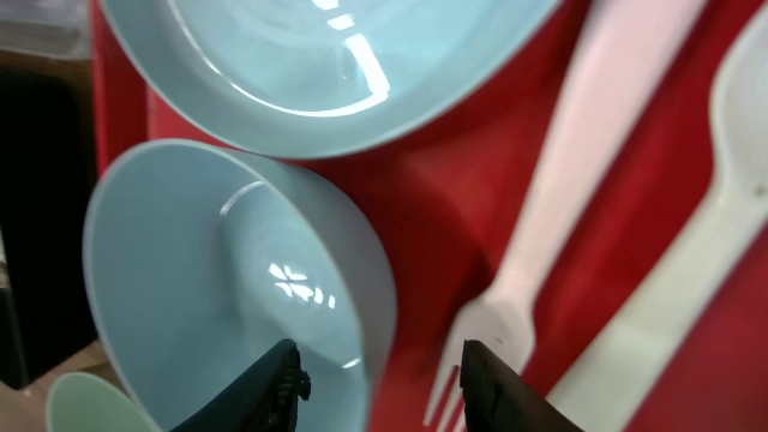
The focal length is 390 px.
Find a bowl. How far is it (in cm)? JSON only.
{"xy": [235, 263], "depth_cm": 16.6}
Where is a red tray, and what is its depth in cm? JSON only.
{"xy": [436, 186], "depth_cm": 12.6}
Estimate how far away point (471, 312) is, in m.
0.12
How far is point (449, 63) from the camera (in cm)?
11.2
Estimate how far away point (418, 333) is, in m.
0.14
